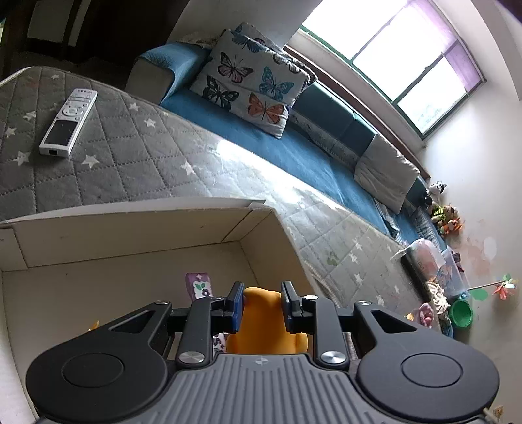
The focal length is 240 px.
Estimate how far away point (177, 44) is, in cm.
94.6
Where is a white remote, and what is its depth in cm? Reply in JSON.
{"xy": [69, 122], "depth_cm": 21.8}
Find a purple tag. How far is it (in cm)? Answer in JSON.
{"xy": [199, 285], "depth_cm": 19.1}
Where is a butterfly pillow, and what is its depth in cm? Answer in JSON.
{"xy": [251, 82], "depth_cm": 119.6}
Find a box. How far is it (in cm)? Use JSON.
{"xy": [130, 225], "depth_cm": 16.8}
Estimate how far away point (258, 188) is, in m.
0.389
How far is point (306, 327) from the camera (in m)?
0.099
